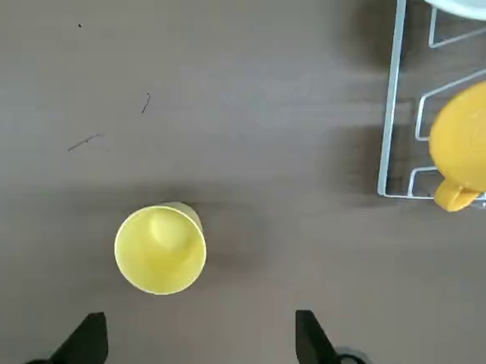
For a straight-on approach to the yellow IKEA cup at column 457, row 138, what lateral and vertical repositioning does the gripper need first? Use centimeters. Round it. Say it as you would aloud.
sixteen centimetres right and nine centimetres up
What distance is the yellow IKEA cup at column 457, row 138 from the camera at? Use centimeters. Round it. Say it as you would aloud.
twenty centimetres
